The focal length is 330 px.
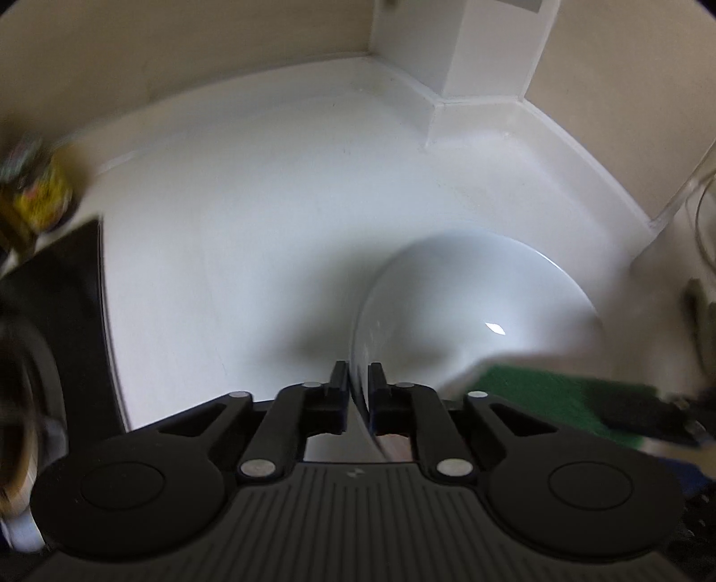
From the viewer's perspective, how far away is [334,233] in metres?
0.261

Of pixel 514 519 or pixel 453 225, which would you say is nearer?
pixel 514 519

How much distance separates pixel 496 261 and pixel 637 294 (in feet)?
0.807

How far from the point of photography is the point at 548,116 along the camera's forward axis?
0.320 meters

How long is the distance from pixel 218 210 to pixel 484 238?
0.212m

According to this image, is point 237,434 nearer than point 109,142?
Yes

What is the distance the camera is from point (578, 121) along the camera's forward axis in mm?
285

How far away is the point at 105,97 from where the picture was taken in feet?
0.743

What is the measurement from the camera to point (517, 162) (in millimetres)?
350

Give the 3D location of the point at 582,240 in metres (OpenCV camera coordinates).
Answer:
(0.241, -0.062, 0.299)

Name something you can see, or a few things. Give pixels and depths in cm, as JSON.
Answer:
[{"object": "white bench", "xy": [268, 223], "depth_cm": 25.9}]

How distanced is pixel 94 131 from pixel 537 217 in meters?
0.480

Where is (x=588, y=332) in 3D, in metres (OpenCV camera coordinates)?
(0.134, 0.020, 0.162)

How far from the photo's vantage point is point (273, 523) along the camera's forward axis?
4.6 centimetres

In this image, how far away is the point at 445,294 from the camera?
190mm

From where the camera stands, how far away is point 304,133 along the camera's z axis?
0.326 meters

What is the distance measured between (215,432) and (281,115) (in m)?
0.369
